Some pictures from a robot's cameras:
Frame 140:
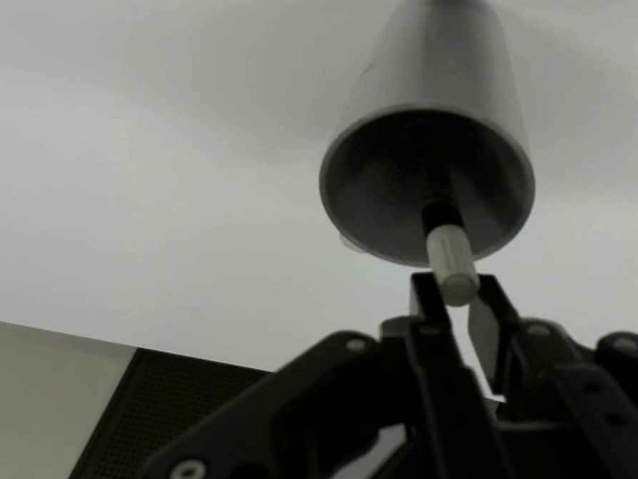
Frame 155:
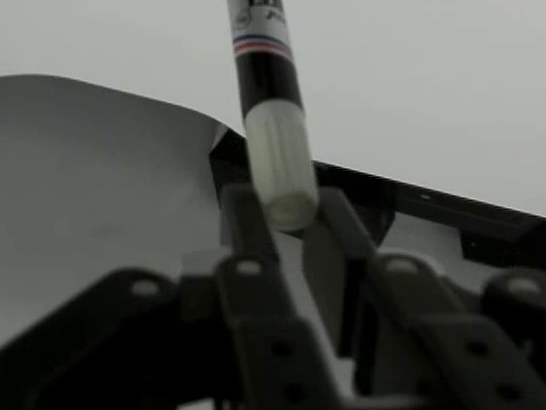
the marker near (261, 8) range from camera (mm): 194
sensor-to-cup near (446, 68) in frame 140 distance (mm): 186
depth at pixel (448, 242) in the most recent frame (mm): 1053
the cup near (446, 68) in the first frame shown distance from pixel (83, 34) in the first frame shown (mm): 242
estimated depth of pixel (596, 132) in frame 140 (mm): 299
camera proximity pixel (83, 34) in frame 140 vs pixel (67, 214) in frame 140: pixel (83, 34) in frame 140
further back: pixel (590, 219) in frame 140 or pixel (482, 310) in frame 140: pixel (590, 219) in frame 140
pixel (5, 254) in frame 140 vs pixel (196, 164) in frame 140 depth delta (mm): 135
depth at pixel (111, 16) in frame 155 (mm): 515
